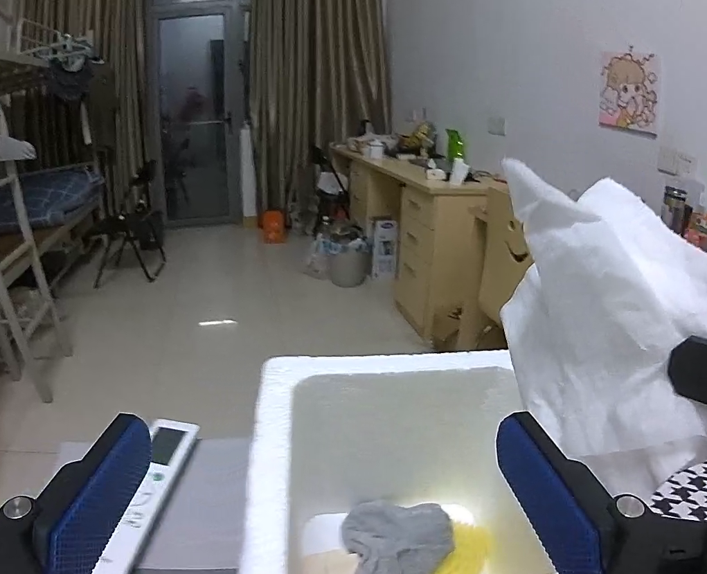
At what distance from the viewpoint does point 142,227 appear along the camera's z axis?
2.872 metres

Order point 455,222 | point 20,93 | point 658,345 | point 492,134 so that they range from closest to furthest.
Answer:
point 658,345 < point 455,222 < point 492,134 < point 20,93

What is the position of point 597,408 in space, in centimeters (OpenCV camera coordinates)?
(8.7, 4.2, 12.9)

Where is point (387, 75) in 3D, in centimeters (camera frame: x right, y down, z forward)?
(32.4, -186.5, 343.4)

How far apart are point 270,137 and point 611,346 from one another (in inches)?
141.64

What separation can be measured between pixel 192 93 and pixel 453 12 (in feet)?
7.409

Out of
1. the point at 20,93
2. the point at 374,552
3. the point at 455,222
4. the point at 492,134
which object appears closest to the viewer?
the point at 374,552

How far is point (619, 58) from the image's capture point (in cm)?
122.6

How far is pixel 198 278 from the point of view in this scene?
2.643 metres

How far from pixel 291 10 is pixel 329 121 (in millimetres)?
1060

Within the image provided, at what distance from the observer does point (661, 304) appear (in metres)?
0.113

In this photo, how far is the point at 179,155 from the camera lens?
11.258 feet

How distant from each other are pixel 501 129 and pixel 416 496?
2189 millimetres

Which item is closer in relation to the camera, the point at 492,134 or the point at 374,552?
the point at 374,552

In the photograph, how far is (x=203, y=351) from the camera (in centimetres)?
189.3

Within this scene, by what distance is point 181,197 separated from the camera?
3.591 m

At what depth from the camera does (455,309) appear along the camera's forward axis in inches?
77.08

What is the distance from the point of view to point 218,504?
0.324 meters

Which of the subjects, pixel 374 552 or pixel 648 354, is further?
pixel 374 552

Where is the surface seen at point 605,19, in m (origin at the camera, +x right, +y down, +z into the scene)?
(1.021, -1.055, 1.223)

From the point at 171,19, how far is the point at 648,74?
11.628ft

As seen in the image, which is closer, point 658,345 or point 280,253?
point 658,345

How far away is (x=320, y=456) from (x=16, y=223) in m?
2.845
